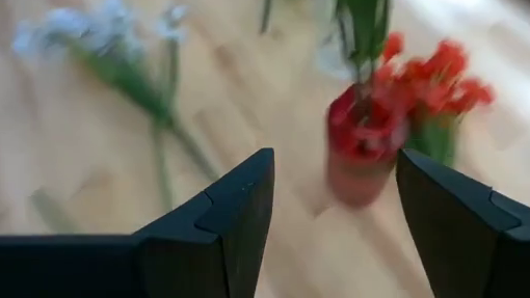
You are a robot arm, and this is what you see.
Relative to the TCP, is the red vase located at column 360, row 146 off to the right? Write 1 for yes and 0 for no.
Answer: 1
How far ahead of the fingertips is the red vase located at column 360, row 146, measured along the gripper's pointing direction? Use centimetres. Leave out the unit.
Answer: 8.2
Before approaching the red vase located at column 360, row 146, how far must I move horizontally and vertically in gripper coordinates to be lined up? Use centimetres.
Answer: 1.7 to the right and 3.5 down
